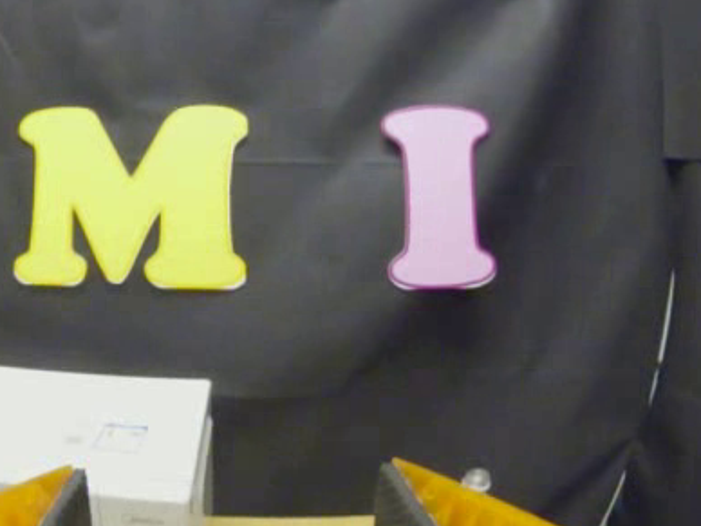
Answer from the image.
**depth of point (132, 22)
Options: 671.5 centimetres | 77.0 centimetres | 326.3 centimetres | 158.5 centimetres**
77.0 centimetres

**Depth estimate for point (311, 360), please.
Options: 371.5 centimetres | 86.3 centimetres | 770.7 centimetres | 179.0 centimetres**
86.3 centimetres

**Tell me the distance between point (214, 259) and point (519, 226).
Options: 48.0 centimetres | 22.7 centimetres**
48.0 centimetres

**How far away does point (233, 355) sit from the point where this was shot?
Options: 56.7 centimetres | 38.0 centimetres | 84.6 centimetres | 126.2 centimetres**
84.6 centimetres

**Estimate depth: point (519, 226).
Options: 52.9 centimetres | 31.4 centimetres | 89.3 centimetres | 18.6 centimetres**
89.3 centimetres

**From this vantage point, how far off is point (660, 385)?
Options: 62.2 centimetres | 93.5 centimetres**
93.5 centimetres

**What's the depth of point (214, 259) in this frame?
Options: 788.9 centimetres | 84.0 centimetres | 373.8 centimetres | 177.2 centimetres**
84.0 centimetres

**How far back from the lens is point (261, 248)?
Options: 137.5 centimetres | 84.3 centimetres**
84.3 centimetres

